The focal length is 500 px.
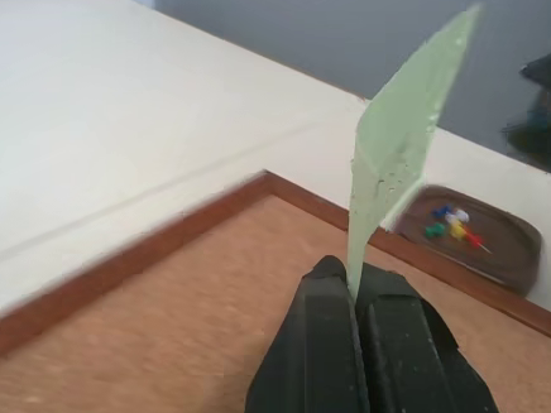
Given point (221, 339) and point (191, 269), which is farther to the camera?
point (191, 269)

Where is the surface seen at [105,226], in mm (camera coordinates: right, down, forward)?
(-89, 11, 267)

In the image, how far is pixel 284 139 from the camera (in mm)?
402

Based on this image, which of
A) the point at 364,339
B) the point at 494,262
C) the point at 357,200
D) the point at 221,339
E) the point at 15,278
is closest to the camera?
the point at 364,339

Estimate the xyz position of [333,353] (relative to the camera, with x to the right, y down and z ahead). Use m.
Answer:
(0.007, 0.019, 0.062)

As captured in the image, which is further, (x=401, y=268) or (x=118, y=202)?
(x=118, y=202)

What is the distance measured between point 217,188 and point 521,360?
198mm

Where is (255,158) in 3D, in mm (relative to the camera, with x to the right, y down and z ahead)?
(-13, -34, 364)

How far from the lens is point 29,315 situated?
0.188 metres

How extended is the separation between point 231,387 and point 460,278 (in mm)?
143

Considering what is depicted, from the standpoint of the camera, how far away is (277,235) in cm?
26.5

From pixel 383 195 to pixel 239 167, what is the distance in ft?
0.868

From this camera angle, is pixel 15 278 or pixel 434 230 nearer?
pixel 15 278

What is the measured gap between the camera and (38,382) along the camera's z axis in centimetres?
16.7

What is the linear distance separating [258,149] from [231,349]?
0.685 ft

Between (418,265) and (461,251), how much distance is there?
0.044 m

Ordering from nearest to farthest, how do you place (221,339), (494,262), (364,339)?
(364,339) < (221,339) < (494,262)

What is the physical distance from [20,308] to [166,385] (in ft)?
0.212

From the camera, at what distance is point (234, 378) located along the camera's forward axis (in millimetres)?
181

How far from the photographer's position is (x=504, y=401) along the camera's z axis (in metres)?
0.193

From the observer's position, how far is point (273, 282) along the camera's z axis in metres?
0.232

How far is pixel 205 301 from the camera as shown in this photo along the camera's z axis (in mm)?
213

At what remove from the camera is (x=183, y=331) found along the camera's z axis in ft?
0.644
